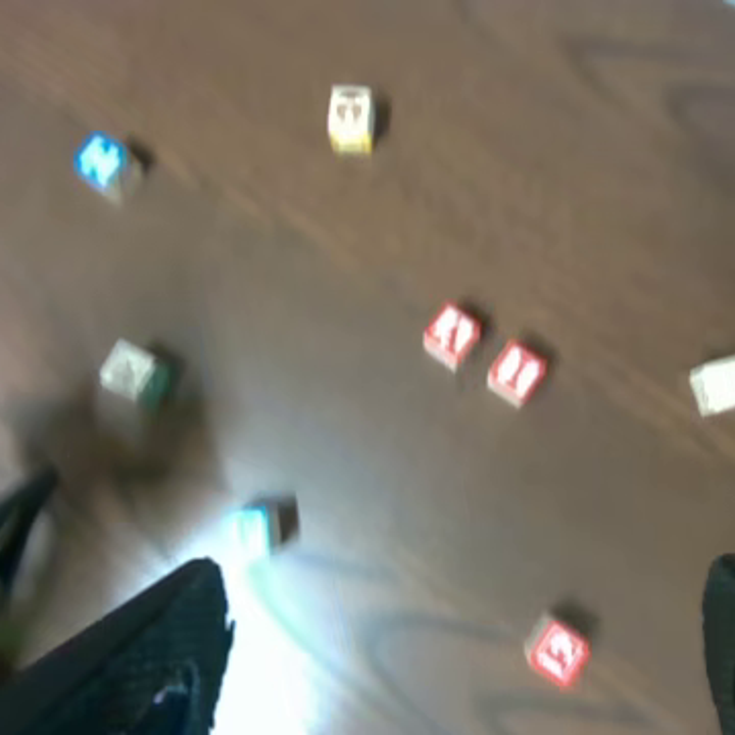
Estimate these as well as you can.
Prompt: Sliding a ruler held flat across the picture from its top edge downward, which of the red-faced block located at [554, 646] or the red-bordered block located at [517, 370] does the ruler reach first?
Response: the red-bordered block

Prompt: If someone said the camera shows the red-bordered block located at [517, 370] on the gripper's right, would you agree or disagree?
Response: agree

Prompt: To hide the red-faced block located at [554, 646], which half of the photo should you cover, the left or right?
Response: right

